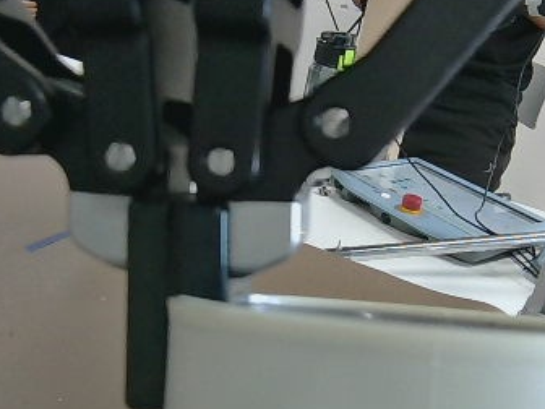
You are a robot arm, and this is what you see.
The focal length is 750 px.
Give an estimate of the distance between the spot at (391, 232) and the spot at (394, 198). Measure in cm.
About 7.0 centimeters

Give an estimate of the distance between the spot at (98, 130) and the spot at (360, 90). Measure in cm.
About 4.6 centimeters

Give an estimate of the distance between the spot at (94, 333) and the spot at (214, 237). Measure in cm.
About 40.4 centimeters

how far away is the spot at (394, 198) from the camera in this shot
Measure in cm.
About 110.1 centimeters

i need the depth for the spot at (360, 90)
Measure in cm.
About 11.5 centimeters

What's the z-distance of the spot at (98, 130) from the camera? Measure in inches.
About 5.1 inches

